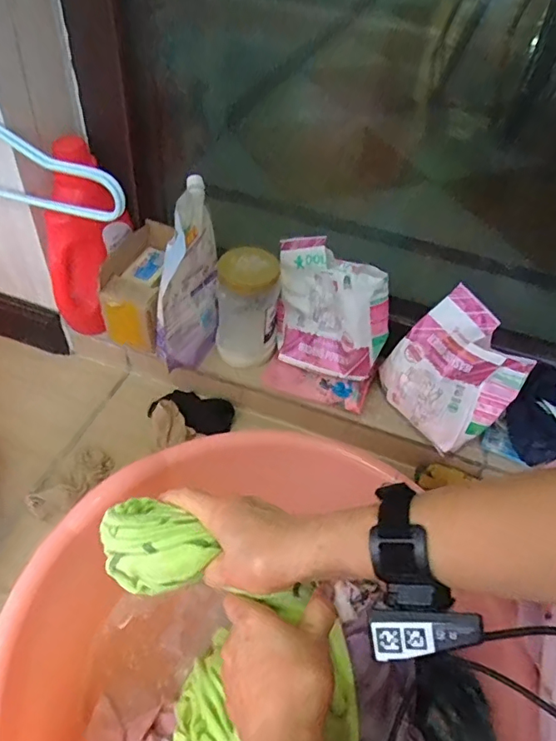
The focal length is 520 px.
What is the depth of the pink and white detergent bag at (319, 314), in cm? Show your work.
Edge pixels: (322, 235), (322, 404)
Actual size ≈ 26.2 cm
Size in the image = 404 - 235 = 169 px
Depth = focal length * actual size / size in the image = 520 * 26.2 / 169 = 80.6 cm
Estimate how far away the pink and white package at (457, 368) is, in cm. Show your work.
Edge pixels: (404, 418), (500, 322)
Actual size ≈ 19.9 cm
Size in the image = sqrt((500 - 404)^2 + (418 - 322)^2) = 136 px
Depth = focal length * actual size / size in the image = 520 * 19.9 / 136 = 76.1 cm
